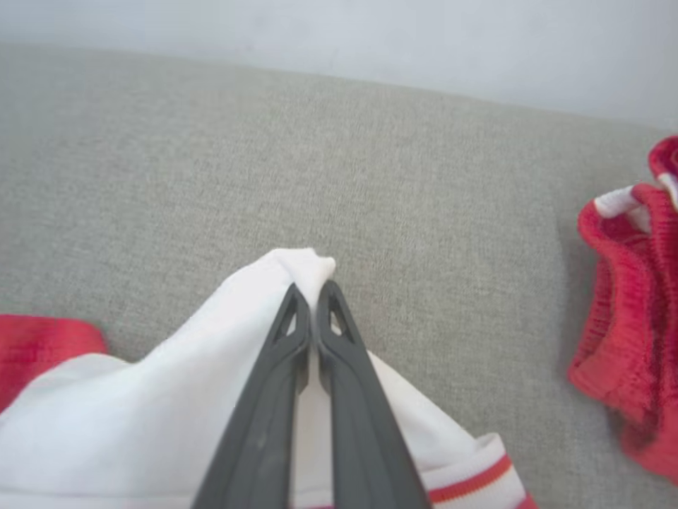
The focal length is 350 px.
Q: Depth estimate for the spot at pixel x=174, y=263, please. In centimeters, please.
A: approximately 15.9 cm
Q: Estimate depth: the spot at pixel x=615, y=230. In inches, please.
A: approximately 6.4 in
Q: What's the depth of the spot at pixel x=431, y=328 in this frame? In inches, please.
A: approximately 6.0 in
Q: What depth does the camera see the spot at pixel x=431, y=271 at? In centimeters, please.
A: approximately 16.6 cm
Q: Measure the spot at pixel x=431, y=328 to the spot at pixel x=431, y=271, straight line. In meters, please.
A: approximately 0.028 m
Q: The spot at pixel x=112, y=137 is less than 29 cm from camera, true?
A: yes
